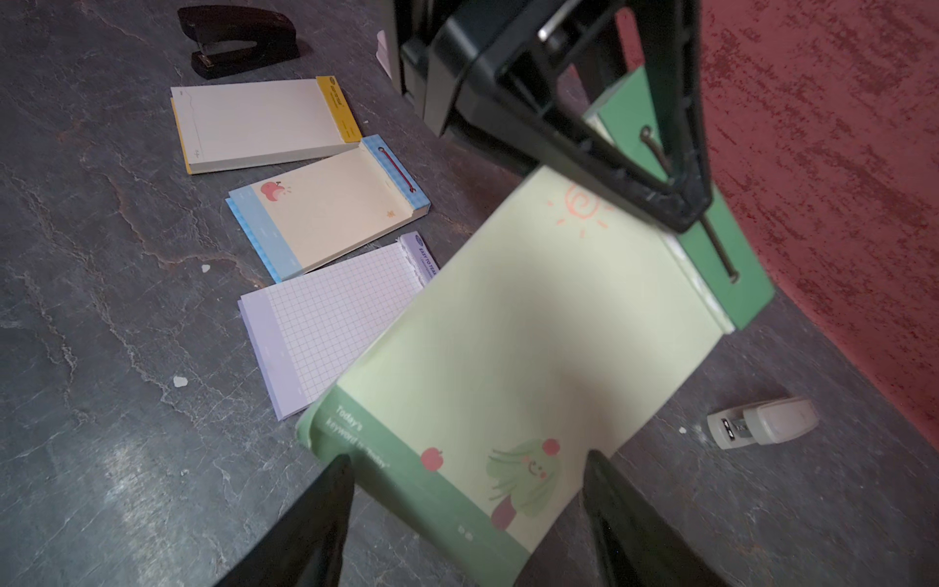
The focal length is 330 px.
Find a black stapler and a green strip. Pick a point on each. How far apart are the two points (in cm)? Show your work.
Black stapler: at (246, 39), depth ≈ 33.3 cm
Green strip: at (337, 426), depth ≈ 9.5 cm
Gap across the image ≈ 32.7 cm
Depth gap = 33.3 - 9.5 = 23.8 cm
Total distance = √(gap across the image² + depth gap²) = √(32.7² + 23.8²) = 40.4 cm
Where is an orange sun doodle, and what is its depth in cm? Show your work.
Location: (585, 206)
Opposite edges: (563, 202), (608, 227)
Size in pixels = √((608 - 563)² + (227 - 202)²) = 51 px
Real size ≈ 1.7 cm
Depth = focal length · real size / size in pixels = 330 · 1.7 / 51 = 11.0 cm
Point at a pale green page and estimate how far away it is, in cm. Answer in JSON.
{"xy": [559, 328], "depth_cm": 10.7}
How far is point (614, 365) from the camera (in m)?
0.113
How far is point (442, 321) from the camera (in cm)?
9.9
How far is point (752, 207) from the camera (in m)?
0.448
